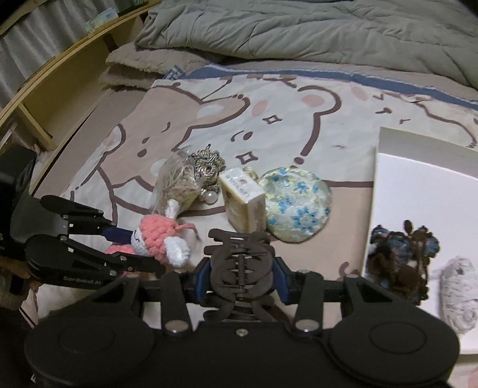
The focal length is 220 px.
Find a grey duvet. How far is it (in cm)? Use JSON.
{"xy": [236, 22], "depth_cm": 52.1}
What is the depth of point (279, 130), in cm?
36.1
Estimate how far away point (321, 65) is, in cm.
49.7
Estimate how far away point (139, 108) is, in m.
0.53
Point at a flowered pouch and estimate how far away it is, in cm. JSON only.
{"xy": [298, 198], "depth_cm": 25.1}
